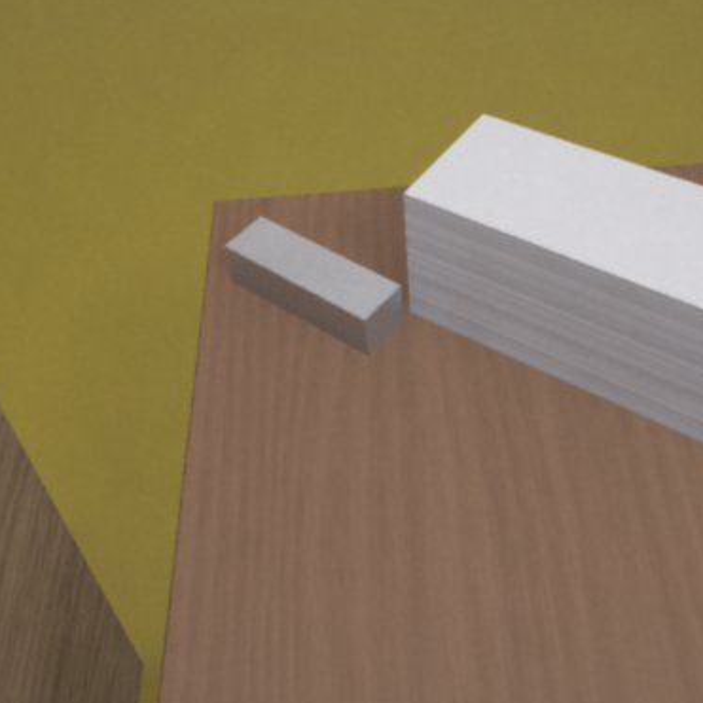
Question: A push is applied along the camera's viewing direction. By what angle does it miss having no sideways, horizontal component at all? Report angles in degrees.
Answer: 42°.

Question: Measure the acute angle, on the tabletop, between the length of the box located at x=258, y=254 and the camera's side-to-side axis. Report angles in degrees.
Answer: 39°.

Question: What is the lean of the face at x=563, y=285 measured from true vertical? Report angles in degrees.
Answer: 0°.

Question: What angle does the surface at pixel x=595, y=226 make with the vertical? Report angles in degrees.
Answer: 90°.

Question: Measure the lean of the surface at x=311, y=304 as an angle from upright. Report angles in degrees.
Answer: 1°.

